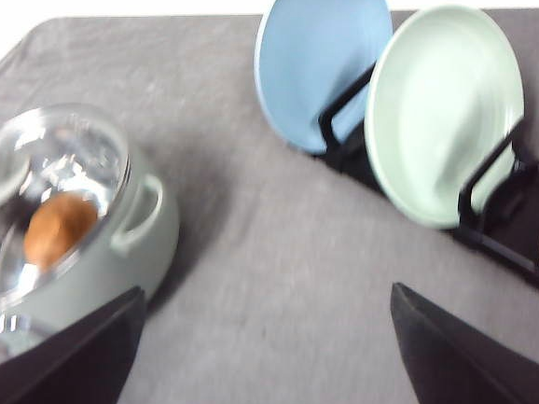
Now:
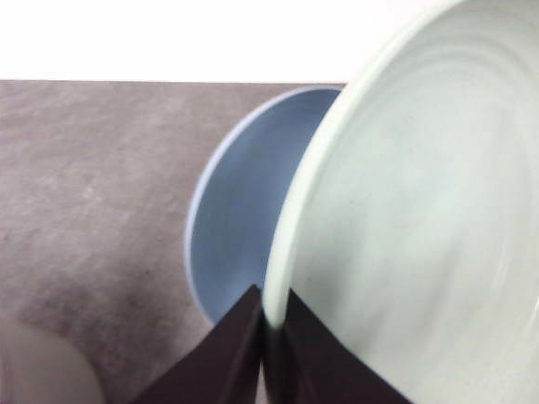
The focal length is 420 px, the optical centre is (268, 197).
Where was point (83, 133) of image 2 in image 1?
[144, 50]
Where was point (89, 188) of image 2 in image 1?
[151, 85]
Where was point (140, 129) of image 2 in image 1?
[191, 46]
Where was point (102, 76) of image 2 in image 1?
[157, 11]
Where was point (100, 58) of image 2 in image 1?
out of view
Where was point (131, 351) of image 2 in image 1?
[190, 180]
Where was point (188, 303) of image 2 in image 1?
[234, 151]
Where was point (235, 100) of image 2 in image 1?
hidden
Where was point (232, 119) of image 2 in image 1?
hidden
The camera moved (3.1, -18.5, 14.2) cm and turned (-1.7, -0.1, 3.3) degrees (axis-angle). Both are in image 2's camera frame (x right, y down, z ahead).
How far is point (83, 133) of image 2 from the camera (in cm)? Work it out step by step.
Match in image 1: (144, 50)
Lens distortion: small
Corrected for the turn = (144, 50) rotated by (1.7, 0.1, -3.3) degrees = (135, 43)
Parallax in y = 43 - 133 = -90 px
Pixels from centre = 43 - 197 = -154 px
Depth = (focal length * move down - pixels from centre * move ahead) / parallax = (420 * (-18.5) - (-154) * 14.2) / (-90) = (-7770 - (-2186.8)) / (-90) = -5583.2 / (-90) = 62.0 cm
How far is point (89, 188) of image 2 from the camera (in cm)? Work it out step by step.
Match in image 1: (151, 85)
Lens distortion: small
Corrected for the turn = (151, 85) rotated by (1.7, 0.1, -3.3) degrees = (144, 79)
Parallax in y = 79 - 188 = -109 px
Pixels from centre = 79 - 197 = -118 px
Depth = (focal length * move down - pixels from centre * move ahead) / parallax = (420 * (-18.5) - (-118) * 14.2) / (-109) = (-7770 - (-1675.6)) / (-109) = -6094.4 / (-109) = 55.9 cm
